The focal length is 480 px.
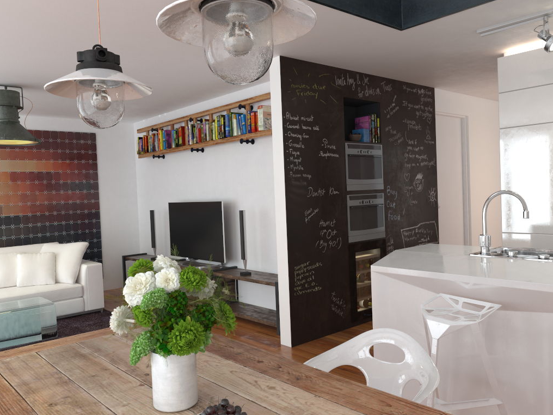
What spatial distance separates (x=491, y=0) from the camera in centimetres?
304

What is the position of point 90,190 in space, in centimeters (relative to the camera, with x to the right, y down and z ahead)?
(-270, -25, 700)

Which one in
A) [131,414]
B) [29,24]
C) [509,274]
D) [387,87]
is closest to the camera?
[131,414]

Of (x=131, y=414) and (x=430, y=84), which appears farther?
(x=430, y=84)

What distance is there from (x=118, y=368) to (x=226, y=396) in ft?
1.69

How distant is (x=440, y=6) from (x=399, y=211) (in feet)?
7.91

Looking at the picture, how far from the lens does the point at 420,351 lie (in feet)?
6.68

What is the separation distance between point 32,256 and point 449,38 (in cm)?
486

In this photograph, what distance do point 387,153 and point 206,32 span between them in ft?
13.9

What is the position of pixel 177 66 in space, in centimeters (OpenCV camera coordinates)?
(-88, -126, 432)

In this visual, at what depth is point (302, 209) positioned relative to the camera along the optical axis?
4.27 m

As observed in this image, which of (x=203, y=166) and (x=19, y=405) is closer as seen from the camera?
(x=19, y=405)

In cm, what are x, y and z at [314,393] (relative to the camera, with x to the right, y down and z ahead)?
(12, 56, 146)

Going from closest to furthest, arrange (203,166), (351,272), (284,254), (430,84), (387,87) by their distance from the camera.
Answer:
(284,254) < (351,272) < (387,87) < (430,84) < (203,166)

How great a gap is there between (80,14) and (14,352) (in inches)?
81.9

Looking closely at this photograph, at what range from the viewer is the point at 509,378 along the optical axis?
249cm

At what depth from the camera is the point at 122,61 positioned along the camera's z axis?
4096 mm

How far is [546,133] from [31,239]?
242 inches

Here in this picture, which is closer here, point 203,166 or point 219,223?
point 219,223

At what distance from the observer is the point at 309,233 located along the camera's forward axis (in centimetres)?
433

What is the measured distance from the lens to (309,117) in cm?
433

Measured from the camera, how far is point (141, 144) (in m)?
6.90

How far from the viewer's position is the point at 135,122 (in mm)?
7400
